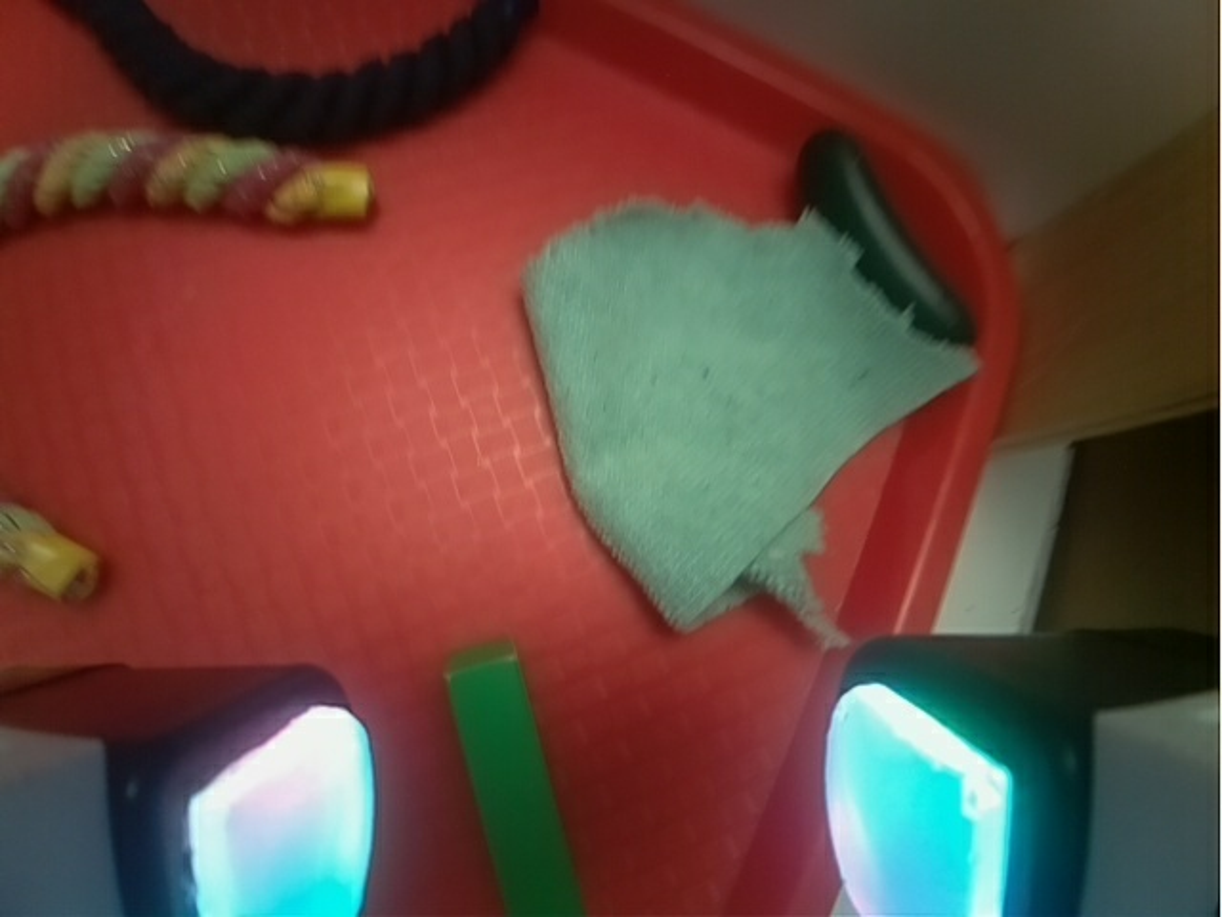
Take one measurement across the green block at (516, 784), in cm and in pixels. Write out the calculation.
Actual span ≈ 1.5 cm
Opposite edges: (473, 796), (549, 776)
Apparent span = √((549 - 473)² + (796 - 776)²) = 79 px
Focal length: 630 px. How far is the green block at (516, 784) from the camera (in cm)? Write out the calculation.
Distance = focal length · actual span / apparent span = 630 · 1.5 / 79 = 12.0 cm
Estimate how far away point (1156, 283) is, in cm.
13.1
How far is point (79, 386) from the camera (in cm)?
14.5
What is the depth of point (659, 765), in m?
0.152
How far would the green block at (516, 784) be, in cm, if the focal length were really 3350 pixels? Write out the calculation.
Distance = focal length · actual span / apparent span = 3350 · 1.5 / 79 = 63.6 cm
